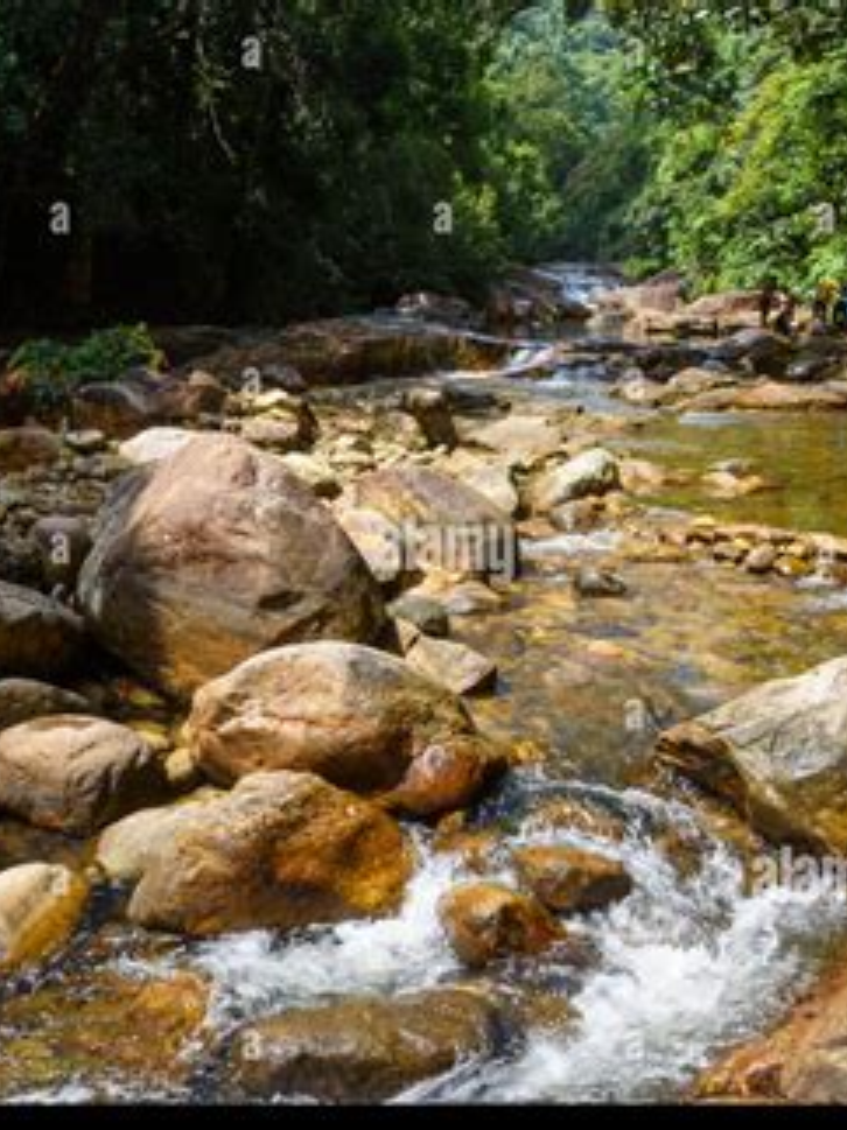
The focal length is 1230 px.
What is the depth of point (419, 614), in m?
7.680
